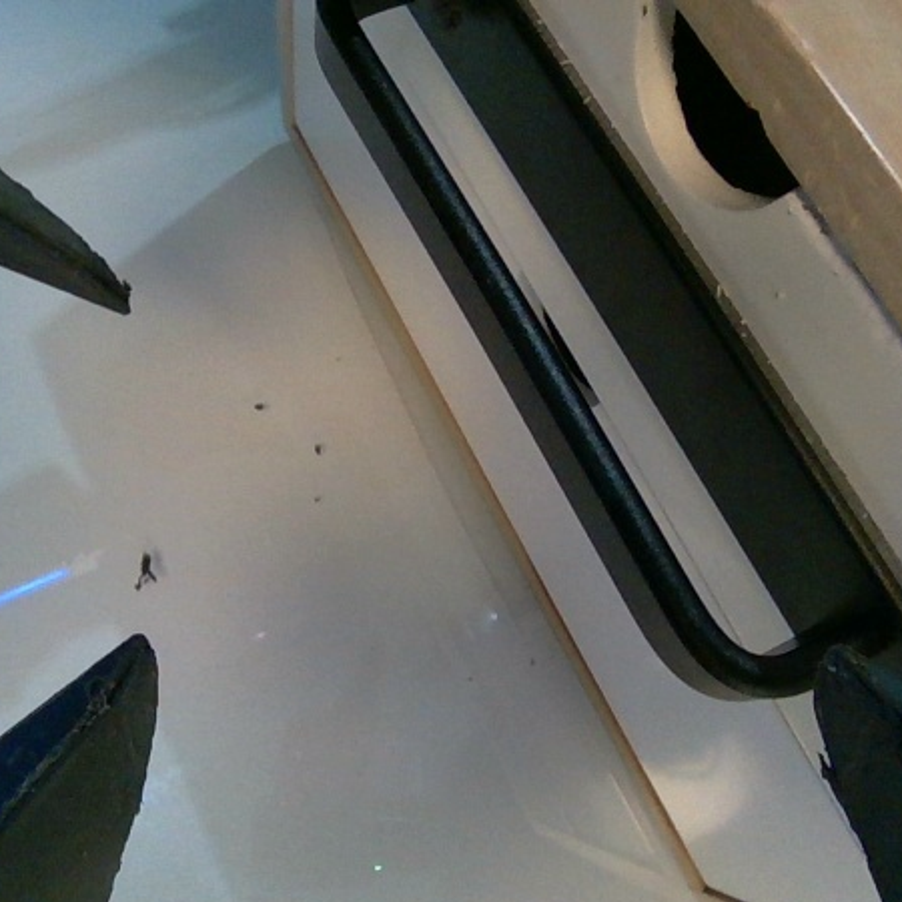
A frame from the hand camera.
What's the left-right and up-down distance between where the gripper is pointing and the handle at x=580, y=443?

right by 0.7 inches, up by 0.4 inches

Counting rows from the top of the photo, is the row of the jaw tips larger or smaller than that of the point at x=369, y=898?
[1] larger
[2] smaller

2

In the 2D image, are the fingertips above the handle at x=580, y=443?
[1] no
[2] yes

1

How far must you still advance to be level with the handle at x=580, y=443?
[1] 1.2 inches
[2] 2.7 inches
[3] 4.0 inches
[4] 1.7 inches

4

